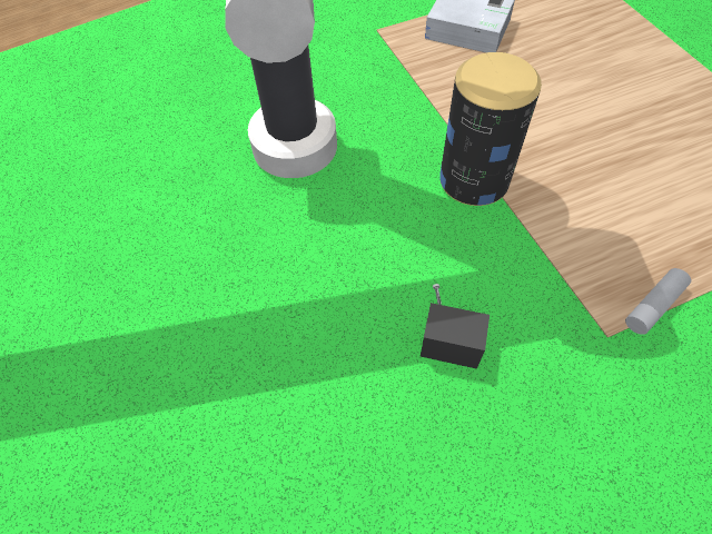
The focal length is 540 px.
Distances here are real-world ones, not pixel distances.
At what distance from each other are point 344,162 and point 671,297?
312 millimetres

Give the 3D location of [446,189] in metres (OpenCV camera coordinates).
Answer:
(0.085, -0.072, 0.503)

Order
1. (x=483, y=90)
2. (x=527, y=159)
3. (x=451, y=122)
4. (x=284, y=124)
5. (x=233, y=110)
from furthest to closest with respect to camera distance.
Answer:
(x=233, y=110) > (x=527, y=159) > (x=284, y=124) > (x=451, y=122) > (x=483, y=90)

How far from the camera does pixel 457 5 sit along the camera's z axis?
62.3 cm

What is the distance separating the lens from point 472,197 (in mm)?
488

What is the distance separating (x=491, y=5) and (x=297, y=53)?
319mm

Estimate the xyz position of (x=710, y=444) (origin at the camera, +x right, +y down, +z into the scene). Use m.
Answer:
(0.253, 0.127, 0.384)

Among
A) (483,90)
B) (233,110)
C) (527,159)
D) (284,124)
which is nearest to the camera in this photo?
(483,90)

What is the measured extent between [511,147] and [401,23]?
302 millimetres

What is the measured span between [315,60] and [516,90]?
0.295 metres

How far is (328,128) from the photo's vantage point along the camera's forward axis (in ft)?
1.687

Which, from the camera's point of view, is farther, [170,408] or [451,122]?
[451,122]

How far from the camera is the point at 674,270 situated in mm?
441

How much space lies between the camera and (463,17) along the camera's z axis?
610 mm

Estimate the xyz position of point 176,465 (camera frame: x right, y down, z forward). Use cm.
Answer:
(-12.9, 14.2, 38.5)

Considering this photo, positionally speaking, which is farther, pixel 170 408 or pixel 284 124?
pixel 284 124

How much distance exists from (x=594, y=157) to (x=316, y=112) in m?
0.277

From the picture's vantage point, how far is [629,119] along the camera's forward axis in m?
0.558

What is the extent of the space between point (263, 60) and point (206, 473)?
0.311 meters

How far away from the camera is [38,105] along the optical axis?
0.595 metres

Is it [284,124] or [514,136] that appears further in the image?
[284,124]

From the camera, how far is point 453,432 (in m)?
0.393

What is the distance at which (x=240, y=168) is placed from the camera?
53.7cm
